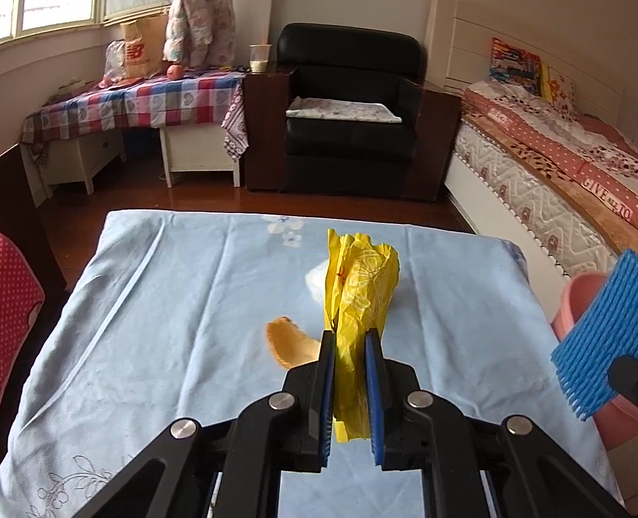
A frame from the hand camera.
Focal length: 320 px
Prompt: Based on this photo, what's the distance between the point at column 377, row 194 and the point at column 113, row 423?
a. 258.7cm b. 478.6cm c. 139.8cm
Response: c.

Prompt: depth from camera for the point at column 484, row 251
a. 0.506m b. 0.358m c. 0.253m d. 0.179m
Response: b.

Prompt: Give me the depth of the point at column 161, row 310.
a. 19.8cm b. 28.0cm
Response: b.

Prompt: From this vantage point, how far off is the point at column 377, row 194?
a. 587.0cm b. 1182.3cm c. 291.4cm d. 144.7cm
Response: d.

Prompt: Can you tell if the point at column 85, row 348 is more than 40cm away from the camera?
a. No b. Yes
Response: a.

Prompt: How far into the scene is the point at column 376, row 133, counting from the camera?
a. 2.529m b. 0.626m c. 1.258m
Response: c.

